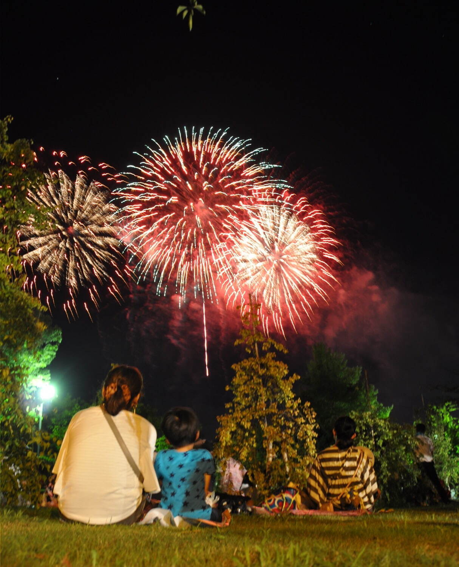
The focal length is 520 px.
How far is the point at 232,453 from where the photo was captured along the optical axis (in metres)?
12.7

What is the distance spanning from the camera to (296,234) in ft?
69.8

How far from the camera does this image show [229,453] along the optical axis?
12.7 meters

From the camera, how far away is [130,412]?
17.4 feet

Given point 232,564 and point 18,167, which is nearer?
point 232,564

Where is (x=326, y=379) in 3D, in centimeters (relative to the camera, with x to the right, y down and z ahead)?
(853, 838, 4584)

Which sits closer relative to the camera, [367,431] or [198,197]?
[367,431]

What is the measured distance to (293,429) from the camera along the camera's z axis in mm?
13367

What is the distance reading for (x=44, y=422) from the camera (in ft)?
171

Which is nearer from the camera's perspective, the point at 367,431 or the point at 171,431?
the point at 171,431

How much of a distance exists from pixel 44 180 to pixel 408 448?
1343 centimetres

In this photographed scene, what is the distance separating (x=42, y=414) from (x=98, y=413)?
16.6ft

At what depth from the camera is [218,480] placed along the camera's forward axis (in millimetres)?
13719

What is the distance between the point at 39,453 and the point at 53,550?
4.41 meters

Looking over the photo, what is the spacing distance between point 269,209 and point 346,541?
687 inches

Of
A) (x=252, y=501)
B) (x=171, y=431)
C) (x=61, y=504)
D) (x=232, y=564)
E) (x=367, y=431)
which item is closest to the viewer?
(x=232, y=564)

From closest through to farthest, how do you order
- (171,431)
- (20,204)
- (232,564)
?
1. (232,564)
2. (171,431)
3. (20,204)

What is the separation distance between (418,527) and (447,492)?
7.86m

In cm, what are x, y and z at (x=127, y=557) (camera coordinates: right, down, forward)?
(-62, 166, 317)

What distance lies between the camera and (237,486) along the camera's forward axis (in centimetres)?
1208

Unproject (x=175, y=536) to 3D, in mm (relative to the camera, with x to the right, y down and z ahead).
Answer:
(-437, 2042, 4234)

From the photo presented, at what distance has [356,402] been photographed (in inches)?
1759

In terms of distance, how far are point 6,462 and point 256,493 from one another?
7223 mm
